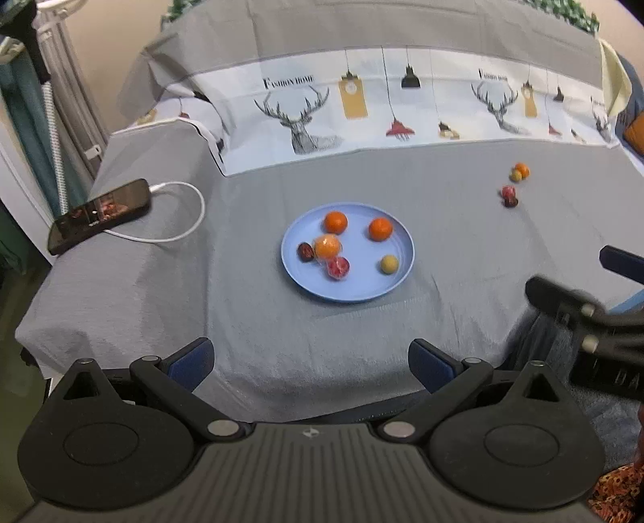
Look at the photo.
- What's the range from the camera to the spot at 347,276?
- The distance between the lens and the spot at 347,276 is 17.0 inches.
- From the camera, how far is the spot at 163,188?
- The distance from the camera to the spot at 163,188 is 14.8 inches.
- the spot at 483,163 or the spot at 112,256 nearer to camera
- Of the spot at 112,256 and the spot at 483,163, the one nearer the lens is the spot at 112,256.
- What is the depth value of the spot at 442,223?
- The spot at 442,223 appears at a camera distance of 19.2 inches.
